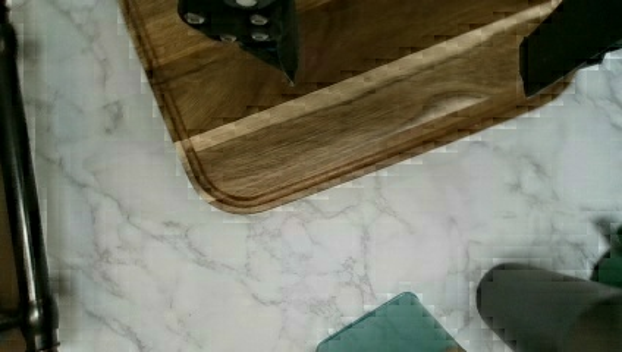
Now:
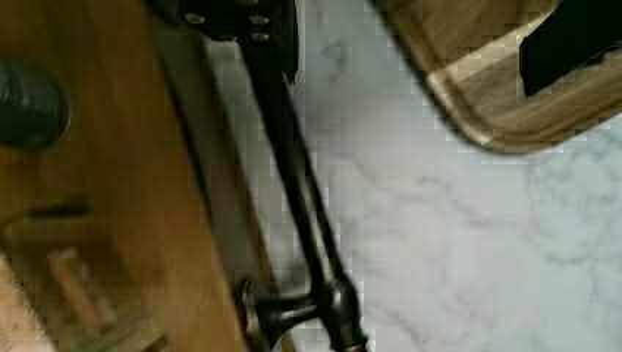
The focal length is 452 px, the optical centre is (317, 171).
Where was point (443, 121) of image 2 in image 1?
[190, 179]
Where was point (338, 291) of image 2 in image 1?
[37, 308]
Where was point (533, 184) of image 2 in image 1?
[251, 238]
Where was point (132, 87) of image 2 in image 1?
out of view
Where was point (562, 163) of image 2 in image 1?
[275, 224]
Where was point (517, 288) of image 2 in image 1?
[226, 318]
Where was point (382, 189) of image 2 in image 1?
[133, 227]
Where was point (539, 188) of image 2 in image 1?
[255, 242]
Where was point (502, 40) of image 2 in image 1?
[236, 124]
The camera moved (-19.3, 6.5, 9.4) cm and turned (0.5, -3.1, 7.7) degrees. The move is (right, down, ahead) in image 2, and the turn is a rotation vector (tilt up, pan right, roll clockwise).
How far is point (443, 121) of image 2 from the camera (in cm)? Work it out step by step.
In image 1: (190, 179)
Lens distortion: small
Without the rotation = (190, 179) rotated by (-0.5, 3.1, -7.7) degrees = (218, 198)
Disparity in x = 218 - 443 = -225 px
Pixels from centre = 218 - 317 = -99 px
Depth = (focal length * move right - pixels from centre * move ahead) / disparity = (452 * (-19.3) - (-99) * 9.4) / (-225) = (-8723.6 - (-930.6)) / (-225) = -7793 / (-225) = 34.6 cm
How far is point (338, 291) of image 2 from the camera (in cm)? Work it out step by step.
In image 1: (37, 308)
Lens distortion: small
Without the rotation = (37, 308) rotated by (-0.5, 3.1, -7.7) degrees = (89, 342)
Disparity in x = 89 - 338 = -249 px
Pixels from centre = 89 - 317 = -228 px
Depth = (focal length * move right - pixels from centre * move ahead) / disparity = (452 * (-19.3) - (-228) * 9.4) / (-249) = (-8723.6 - (-2143.2)) / (-249) = -6580.4 / (-249) = 26.4 cm
